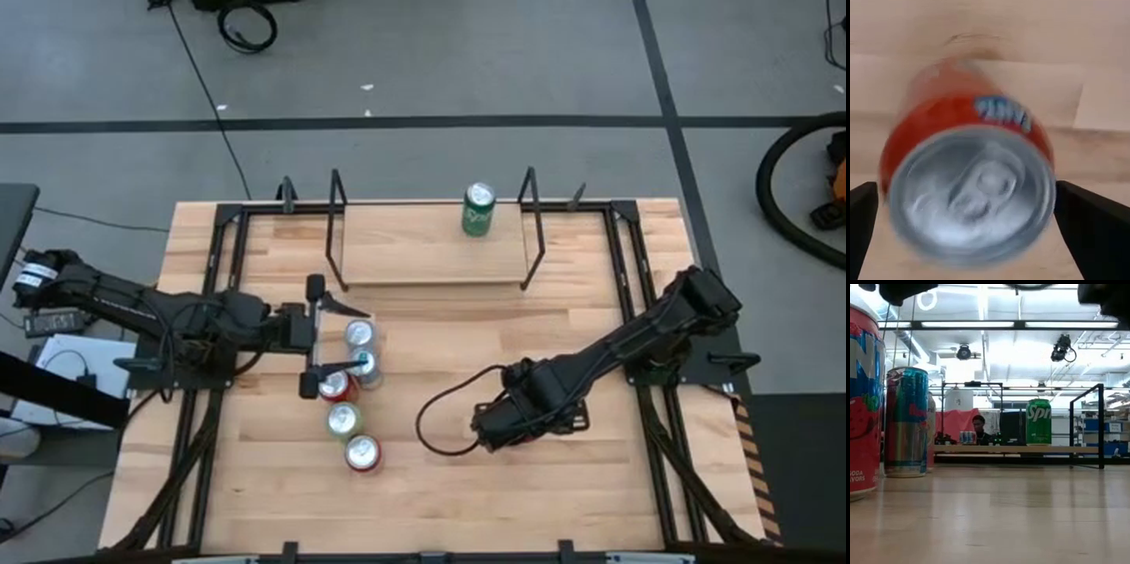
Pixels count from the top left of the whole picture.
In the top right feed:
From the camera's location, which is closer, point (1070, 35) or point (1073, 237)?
point (1073, 237)

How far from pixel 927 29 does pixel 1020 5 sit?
60 mm

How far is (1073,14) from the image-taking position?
188 mm

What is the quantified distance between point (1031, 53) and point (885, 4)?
0.099 m

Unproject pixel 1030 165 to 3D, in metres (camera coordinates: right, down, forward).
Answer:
(0.012, 0.008, 0.086)

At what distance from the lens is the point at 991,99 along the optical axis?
0.089 meters

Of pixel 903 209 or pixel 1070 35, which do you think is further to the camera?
pixel 1070 35

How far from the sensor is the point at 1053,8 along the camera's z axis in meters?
0.184

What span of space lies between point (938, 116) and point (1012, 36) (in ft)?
0.407

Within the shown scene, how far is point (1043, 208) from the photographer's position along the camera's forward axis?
0.301 feet

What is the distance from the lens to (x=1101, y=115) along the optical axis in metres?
0.220

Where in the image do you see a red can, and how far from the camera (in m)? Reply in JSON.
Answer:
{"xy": [965, 203], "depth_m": 0.087}

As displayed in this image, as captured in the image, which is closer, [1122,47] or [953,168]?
[953,168]

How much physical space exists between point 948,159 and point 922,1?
0.425 feet

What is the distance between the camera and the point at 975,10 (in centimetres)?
17.6

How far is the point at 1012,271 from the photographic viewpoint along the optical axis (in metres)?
0.272

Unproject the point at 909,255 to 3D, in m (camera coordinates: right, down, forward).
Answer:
(-0.073, 0.106, 0.244)

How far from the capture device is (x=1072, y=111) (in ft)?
0.706
